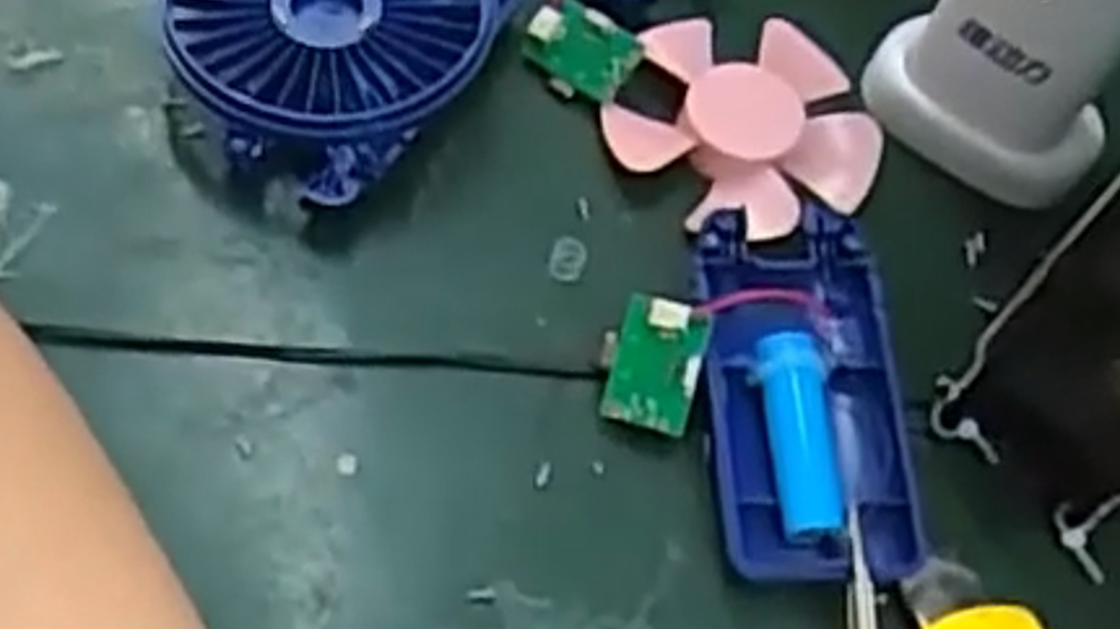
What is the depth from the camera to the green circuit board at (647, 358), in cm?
38.4
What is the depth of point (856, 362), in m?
0.374
